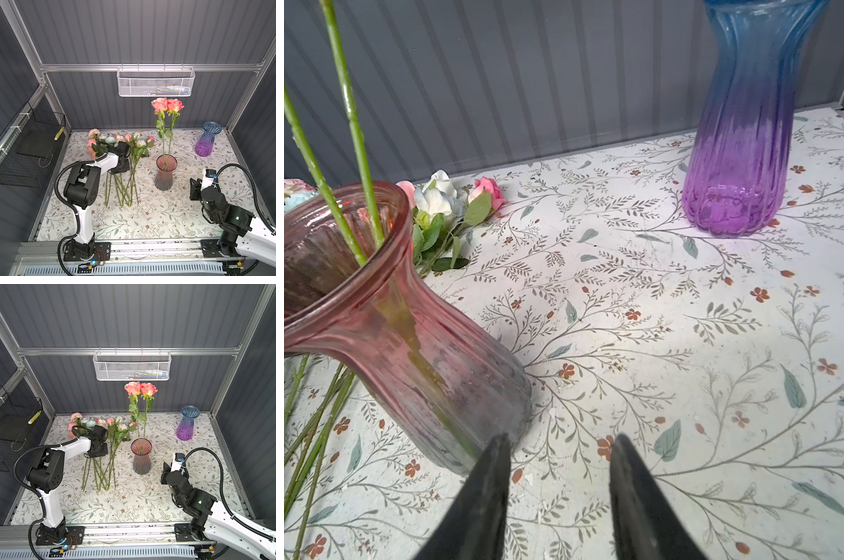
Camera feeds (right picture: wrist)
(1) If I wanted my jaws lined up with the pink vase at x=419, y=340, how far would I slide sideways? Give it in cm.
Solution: left 7.4 cm
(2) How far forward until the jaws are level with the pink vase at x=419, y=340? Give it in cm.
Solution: 7.6 cm
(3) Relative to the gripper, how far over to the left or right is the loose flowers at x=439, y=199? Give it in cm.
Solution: left 16.6 cm
